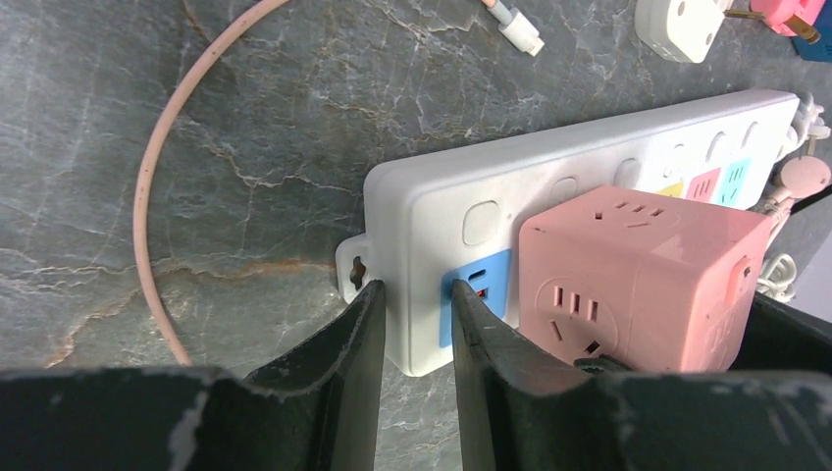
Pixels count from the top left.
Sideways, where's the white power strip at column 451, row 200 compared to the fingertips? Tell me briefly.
Close to 1.1 cm right.
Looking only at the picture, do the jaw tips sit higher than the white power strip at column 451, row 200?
No.
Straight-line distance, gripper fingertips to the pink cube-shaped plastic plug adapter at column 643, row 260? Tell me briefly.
Roughly 7.2 cm.
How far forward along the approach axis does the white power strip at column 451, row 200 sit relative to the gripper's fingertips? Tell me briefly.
Looks like 1.1 cm.
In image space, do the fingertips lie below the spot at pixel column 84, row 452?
No.
